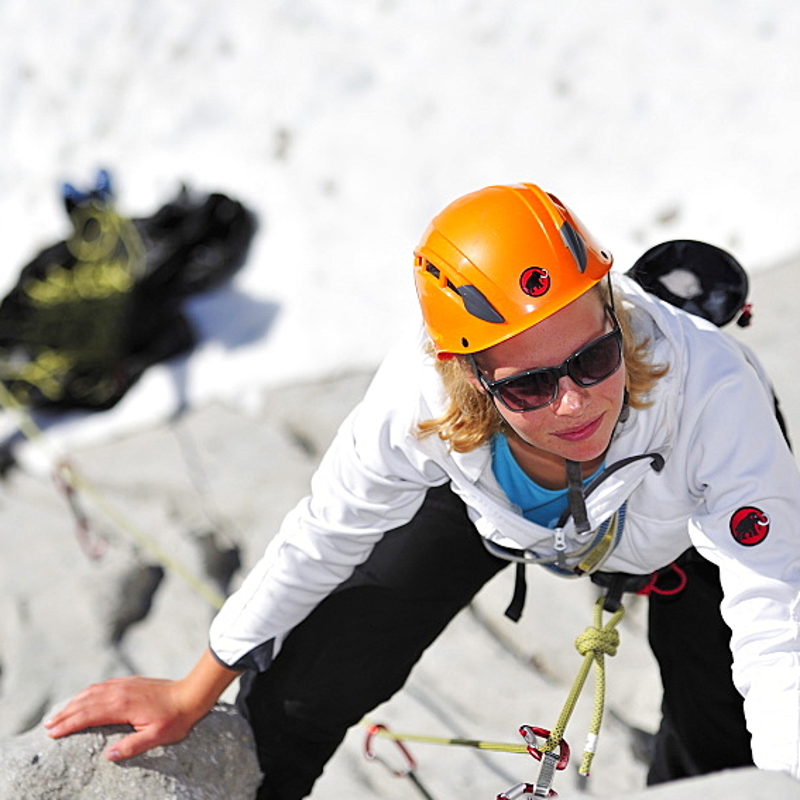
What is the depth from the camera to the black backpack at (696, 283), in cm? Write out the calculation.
Opposite edges: (633, 264), (751, 320)
True size parallel to the image plane ≈ 30.8 cm
Size in the image = √((751 - 633)² + (320 - 264)²) = 131 px
Focal length ≈ 1040 px
Depth = focal length × true size / size in the image = 1040 × 30.8 / 131 = 244.5 cm
